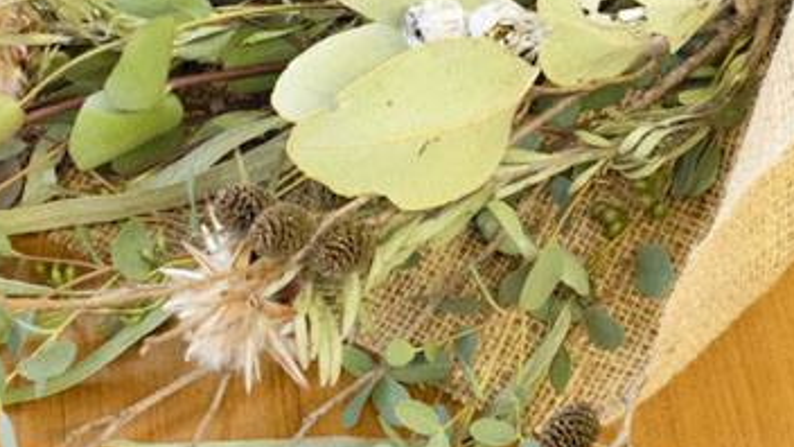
### Check the length of the round eucalyptus leaf @ (x=418, y=125). Report lengths in inches. Answer in JSON.
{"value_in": 4.1}

### How much jaw opening does the dried flower @ (x=233, y=310) require, in inches? Answer in JSON.
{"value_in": 2.5}

### The length of the dried flower @ (x=233, y=310) is what, in inches? Answer in JSON.
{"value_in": 3.5}

### What's the distance from my viewpoint to the dried flower @ (x=233, y=310), in inches? Answer in JSON.
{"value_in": 32.5}

